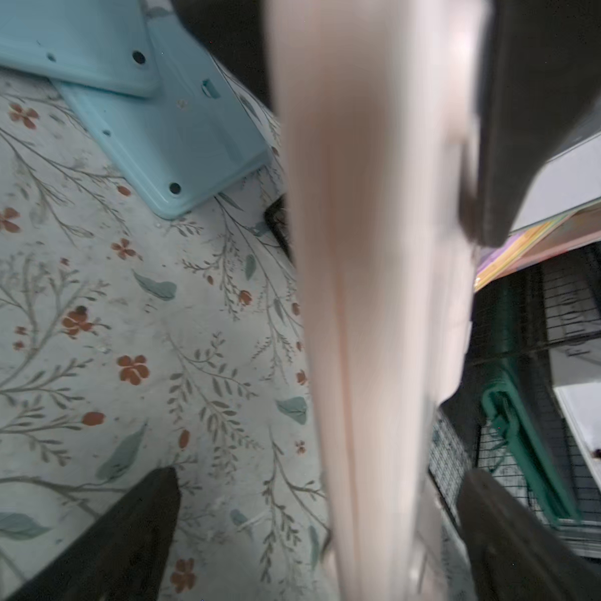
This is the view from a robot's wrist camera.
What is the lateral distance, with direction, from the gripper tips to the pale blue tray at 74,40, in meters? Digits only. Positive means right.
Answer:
-0.144
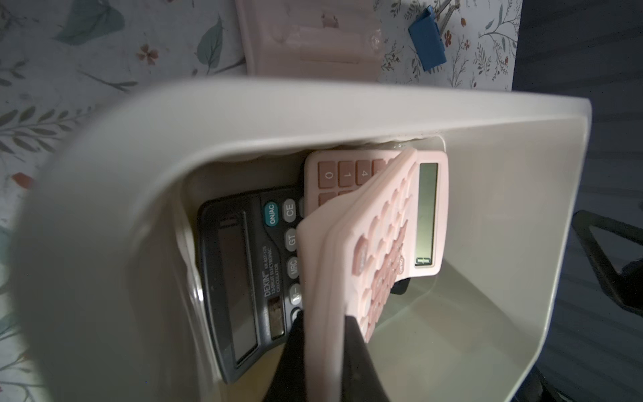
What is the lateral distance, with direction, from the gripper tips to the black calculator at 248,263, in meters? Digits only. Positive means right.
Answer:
-0.050
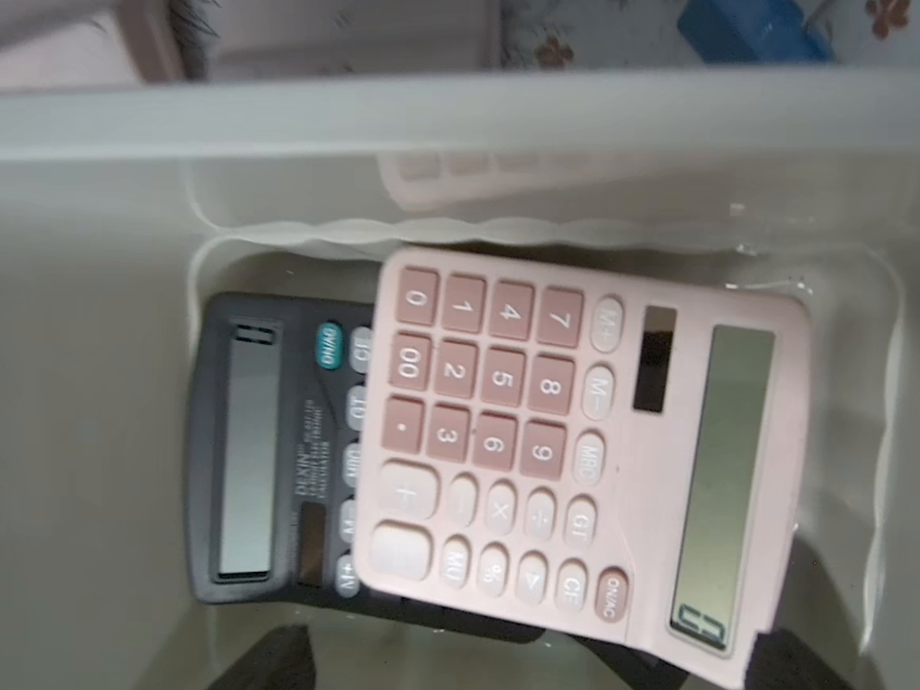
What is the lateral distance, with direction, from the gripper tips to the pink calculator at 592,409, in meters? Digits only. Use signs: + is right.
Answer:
0.017
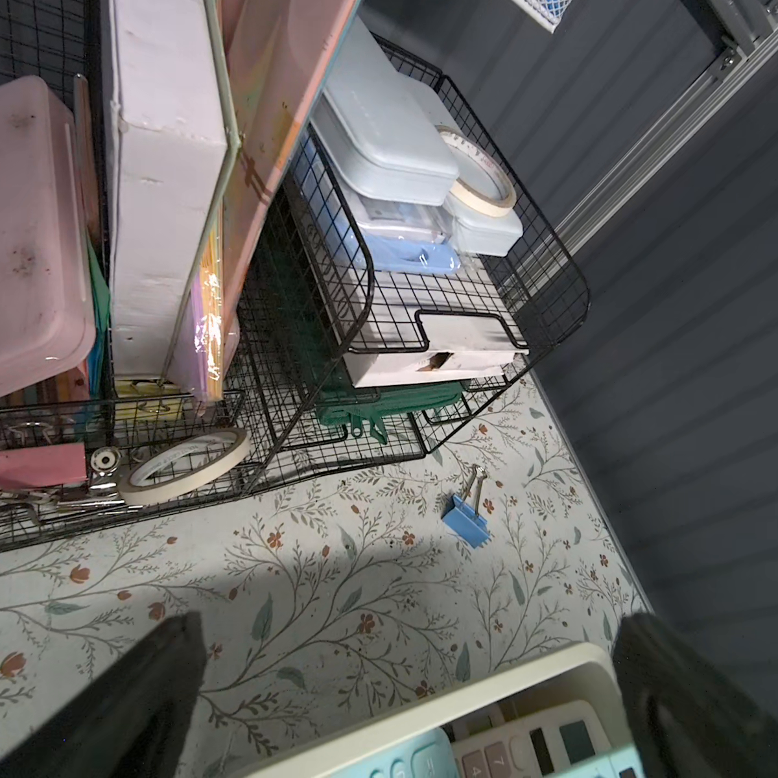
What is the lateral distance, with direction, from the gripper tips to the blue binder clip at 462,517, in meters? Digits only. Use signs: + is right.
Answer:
0.064
